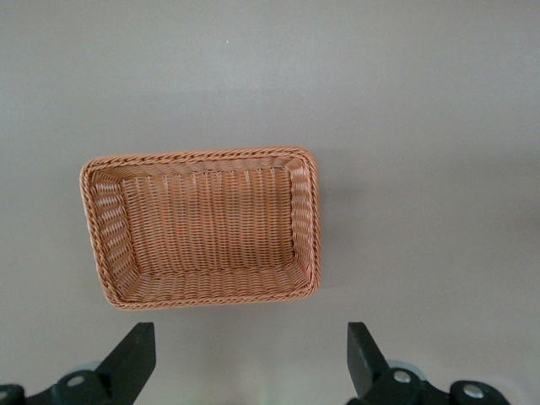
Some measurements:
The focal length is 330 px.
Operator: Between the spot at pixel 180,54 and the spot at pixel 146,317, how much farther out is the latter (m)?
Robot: ~0.10 m
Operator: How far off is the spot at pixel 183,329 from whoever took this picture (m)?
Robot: ~0.60 m
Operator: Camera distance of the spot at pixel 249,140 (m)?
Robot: ~0.52 m
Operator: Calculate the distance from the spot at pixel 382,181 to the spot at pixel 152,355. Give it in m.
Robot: ~0.48 m
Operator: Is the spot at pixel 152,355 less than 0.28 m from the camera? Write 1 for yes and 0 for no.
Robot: 1
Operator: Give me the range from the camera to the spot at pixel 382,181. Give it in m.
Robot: ~0.55 m
